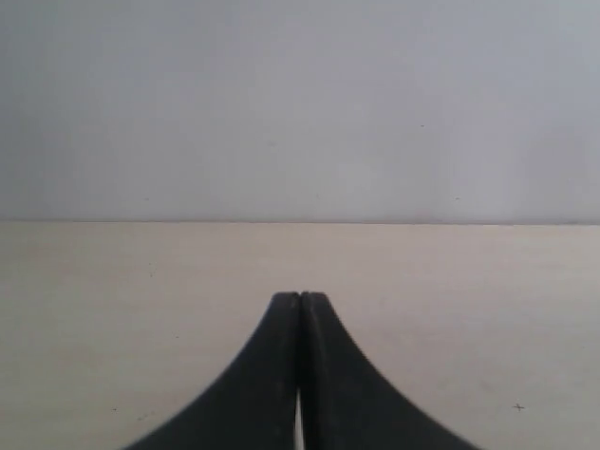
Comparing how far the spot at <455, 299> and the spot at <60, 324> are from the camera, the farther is the spot at <455, 299>.
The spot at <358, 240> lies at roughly 694 mm from the camera.
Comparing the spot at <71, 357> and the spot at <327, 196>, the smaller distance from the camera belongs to the spot at <71, 357>.
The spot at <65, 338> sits 439 mm from the camera.
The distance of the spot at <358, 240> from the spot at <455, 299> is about 172 mm.
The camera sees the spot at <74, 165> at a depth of 630 mm.
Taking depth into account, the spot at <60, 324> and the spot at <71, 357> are 53 mm apart.
